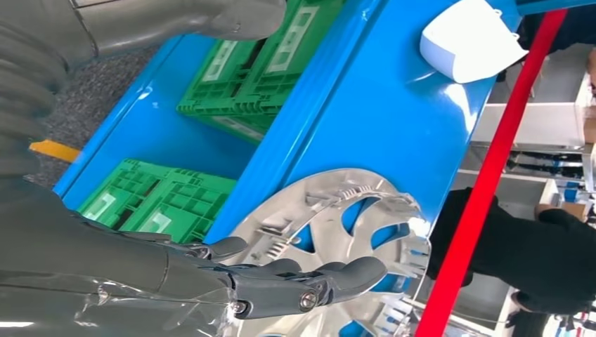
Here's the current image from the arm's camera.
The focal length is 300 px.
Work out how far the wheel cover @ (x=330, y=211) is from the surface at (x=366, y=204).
Around 5.2 centimeters.
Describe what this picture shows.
A dark robotic hand reaches towards a silver-grey wheel cover on a blue surface, with crates nearby and a person in dark clothing in the background.
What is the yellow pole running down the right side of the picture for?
The pole is red, not yellow; its purpose isn't clear.
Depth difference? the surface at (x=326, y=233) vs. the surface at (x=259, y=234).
The surface at (x=326, y=233) sits 4.0 centimeters further back.
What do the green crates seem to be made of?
Plastic.
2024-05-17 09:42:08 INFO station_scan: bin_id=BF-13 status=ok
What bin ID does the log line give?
The log line gives the bin ID as BF-13.
